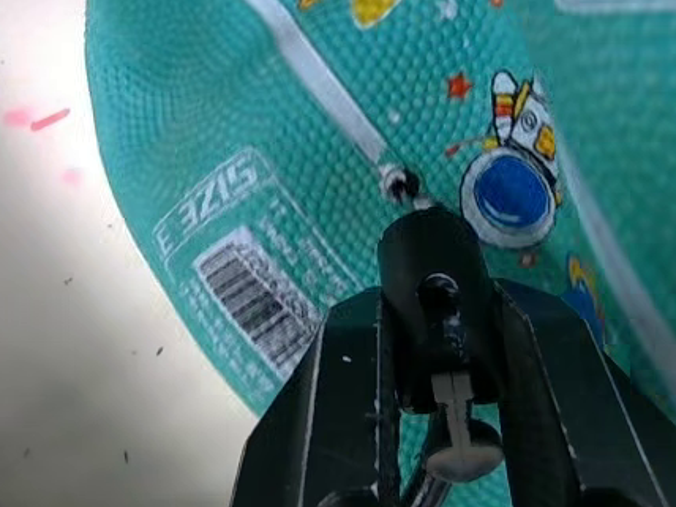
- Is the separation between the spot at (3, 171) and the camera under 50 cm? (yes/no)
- Yes
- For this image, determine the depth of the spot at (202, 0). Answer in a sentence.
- Along the camera's viewing axis, the spot at (202, 0) is 12.9 cm out.
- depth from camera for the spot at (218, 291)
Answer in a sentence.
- Along the camera's viewing axis, the spot at (218, 291) is 13.1 cm out.
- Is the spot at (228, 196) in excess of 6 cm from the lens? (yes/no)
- Yes
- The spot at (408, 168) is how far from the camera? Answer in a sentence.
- The picture puts the spot at (408, 168) at a depth of 11.7 cm.
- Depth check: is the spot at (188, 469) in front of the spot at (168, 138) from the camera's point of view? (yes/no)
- No
